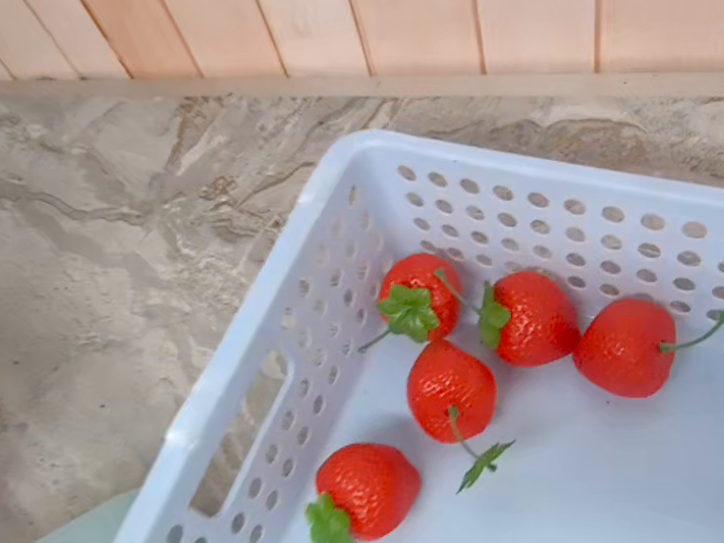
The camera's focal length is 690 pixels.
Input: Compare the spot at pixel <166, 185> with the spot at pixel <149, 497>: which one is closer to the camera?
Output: The spot at pixel <149, 497>
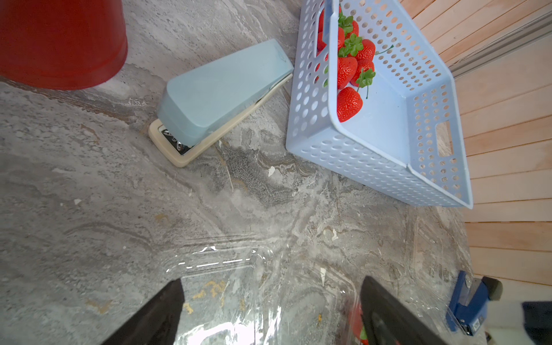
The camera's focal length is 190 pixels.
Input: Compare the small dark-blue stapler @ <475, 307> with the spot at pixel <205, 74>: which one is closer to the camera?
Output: The spot at pixel <205, 74>
